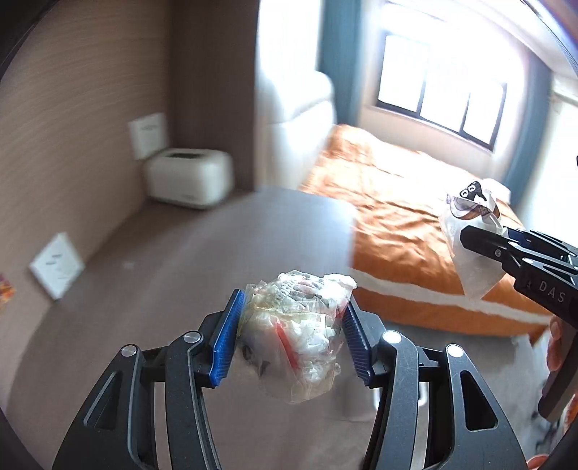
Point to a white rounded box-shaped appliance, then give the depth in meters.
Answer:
(190, 177), 0.375 meters

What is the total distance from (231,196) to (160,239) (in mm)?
187

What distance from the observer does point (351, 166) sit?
134.3 cm

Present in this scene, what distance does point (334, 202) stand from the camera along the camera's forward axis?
0.485m

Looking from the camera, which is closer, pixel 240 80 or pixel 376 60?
pixel 240 80

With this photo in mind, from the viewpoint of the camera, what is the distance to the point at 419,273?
0.748 m

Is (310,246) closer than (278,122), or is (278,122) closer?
(310,246)

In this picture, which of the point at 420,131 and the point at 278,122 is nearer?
the point at 278,122

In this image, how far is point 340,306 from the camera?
104 millimetres

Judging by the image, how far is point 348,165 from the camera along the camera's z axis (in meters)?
1.349

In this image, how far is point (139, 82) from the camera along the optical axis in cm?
28.2

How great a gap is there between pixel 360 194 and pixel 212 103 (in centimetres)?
86.2

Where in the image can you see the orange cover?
(397, 202)

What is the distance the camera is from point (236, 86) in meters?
0.338

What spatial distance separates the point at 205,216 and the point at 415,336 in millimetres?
1222

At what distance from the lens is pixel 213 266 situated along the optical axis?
32.4 centimetres

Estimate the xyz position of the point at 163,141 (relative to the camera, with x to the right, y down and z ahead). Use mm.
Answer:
(-292, -233, 421)

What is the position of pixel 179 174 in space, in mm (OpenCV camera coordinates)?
(-211, -129, 379)

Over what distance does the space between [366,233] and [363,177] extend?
1.823 ft
